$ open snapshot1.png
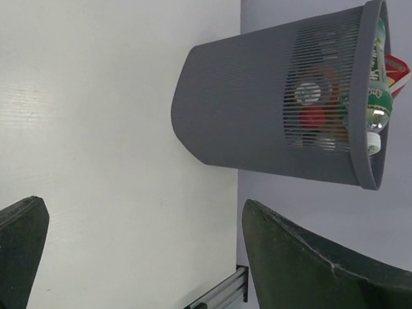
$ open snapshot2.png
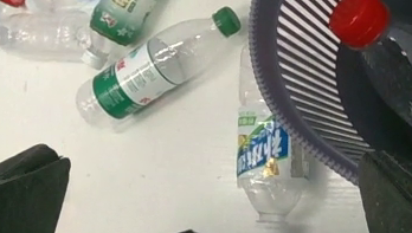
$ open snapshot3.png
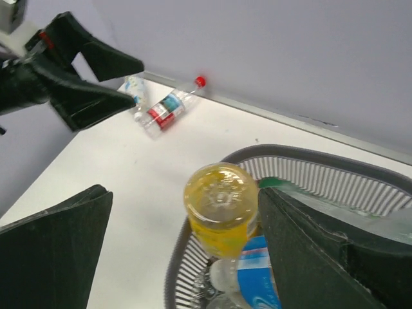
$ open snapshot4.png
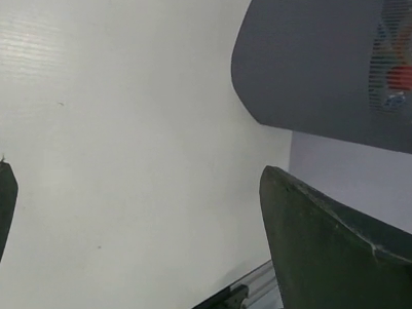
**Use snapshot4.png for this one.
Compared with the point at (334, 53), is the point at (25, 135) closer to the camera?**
yes

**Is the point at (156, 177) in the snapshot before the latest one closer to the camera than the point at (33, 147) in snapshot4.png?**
no

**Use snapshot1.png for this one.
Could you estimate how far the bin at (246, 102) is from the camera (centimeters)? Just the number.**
54.6

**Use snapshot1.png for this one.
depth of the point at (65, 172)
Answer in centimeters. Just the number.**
43.0

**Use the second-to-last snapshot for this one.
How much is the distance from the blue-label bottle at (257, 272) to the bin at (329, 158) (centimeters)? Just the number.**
17.0

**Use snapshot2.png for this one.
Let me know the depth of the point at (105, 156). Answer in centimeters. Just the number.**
67.7

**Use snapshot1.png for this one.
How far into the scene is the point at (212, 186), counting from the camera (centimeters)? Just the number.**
76.1

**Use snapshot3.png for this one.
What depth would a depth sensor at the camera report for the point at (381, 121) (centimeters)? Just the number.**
59.2

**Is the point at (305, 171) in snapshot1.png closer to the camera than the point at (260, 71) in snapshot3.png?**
yes

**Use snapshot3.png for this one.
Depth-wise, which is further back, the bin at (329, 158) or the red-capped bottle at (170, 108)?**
red-capped bottle

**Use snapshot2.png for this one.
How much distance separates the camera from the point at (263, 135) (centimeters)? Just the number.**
49.4

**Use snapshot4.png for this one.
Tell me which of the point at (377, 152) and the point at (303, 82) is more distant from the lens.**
point at (377, 152)

